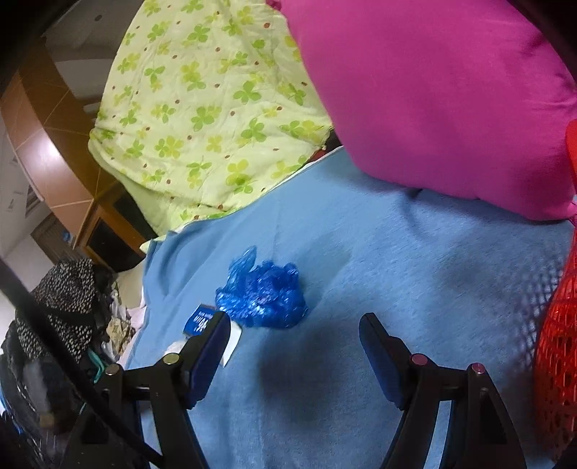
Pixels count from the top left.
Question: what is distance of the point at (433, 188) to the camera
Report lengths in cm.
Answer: Its depth is about 21.5 centimetres.

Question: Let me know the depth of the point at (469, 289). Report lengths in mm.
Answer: It's roughly 149 millimetres from the lens.

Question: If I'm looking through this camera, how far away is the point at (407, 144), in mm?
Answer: Depth: 183 millimetres.

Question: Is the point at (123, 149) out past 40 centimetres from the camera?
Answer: Yes.

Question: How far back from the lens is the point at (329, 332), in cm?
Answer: It's roughly 20.2 centimetres from the lens.

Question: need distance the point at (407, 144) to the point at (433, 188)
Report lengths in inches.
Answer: About 2.7 inches apart.

